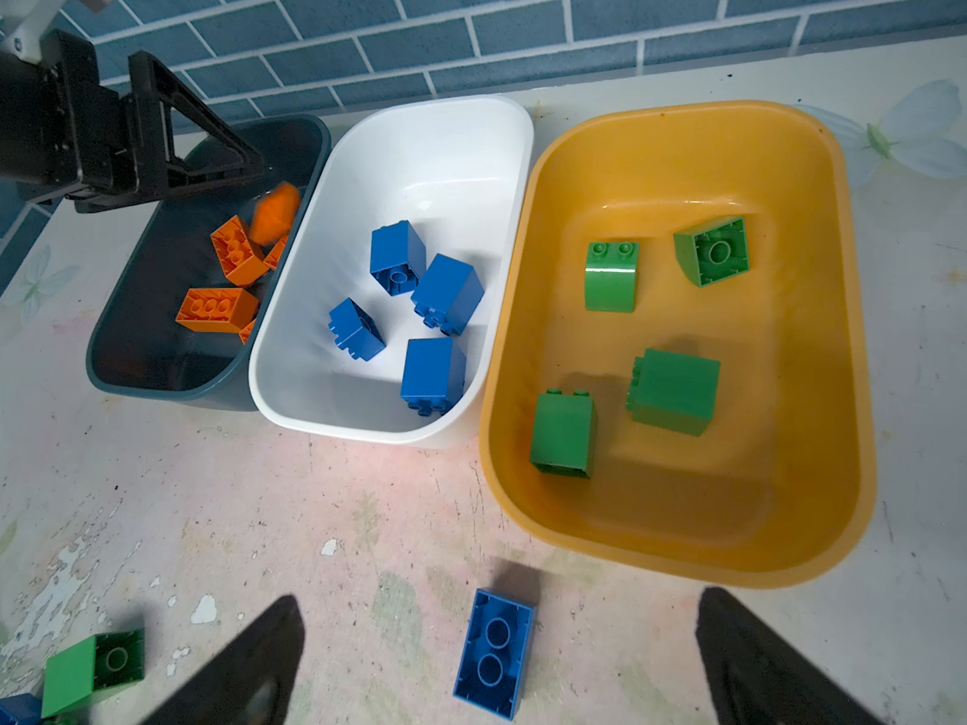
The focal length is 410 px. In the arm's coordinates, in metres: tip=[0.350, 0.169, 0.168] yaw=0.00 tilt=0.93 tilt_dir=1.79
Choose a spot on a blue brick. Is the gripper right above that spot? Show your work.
Blue brick: at (495, 653)
Where the gripper would land: (567, 593)
Gap right in the image ≈ -0.039 m
Gap up in the image ≈ -0.027 m
Image right, in the arm's axes = (cos(yaw), sin(yaw)) = (cos(0.00), sin(0.00)) = (1.000, 0.000)
Image up, in the arm's axes = (-sin(yaw), cos(yaw)) = (0.000, 1.000)
Move = gap right × image right + gap up × image up = -0.039 × (1.000, 0.000) + (-0.027) × (0.000, 1.000) = (-0.039, -0.027) m
Goal = tip + move = (0.350, 0.169) + (-0.039, -0.027) = (0.311, 0.142) m
Distance to move = √((-0.039)² + (-0.027)²) = 0.047 m
Lined up (within 0.02 m)? 0.047 ≥ 0.02, so no
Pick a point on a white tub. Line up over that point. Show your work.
White tub: at (439, 125)
Where the gripper would land: (567, 593)
Gap right in the image ≈ -0.069 m
Gap up in the image ≈ 0.312 m
Image right, in the arm's axes = (cos(yaw), sin(yaw)) = (cos(0.00), sin(0.00)) = (1.000, 0.000)
Image up, in the arm's axes = (-sin(yaw), cos(yaw)) = (0.000, 1.000)
Move = gap right × image right + gap up × image up = -0.069 × (1.000, 0.000) + 0.312 × (0.000, 1.000) = (-0.069, 0.312) m
Goal = tip + move = (0.350, 0.169) + (-0.069, 0.312) = (0.281, 0.481) m
Distance to move = √((-0.069)² + 0.312²) = 0.320 m
Lined up before the move (within 0.02 m)? 0.320 ≥ 0.02, so no
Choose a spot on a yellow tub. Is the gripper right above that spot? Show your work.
Yellow tub: at (689, 109)
Where the gripper would land: (567, 593)
Gap right in the image ≈ 0.101 m
Gap up in the image ≈ 0.245 m
Image right, in the arm's axes = (cos(yaw), sin(yaw)) = (cos(0.00), sin(0.00)) = (1.000, 0.000)
Image up, in the arm's axes = (-sin(yaw), cos(yaw)) = (0.000, 1.000)
Move = gap right × image right + gap up × image up = 0.101 × (1.000, 0.000) + 0.245 × (0.000, 1.000) = (0.101, 0.245) m
Goal = tip + move = (0.350, 0.169) + (0.101, 0.245) = (0.451, 0.414) m
Distance to move = √(0.101² + 0.245²) = 0.265 m
Lined up (within 0.02 m)? 0.265 ≥ 0.02, so no
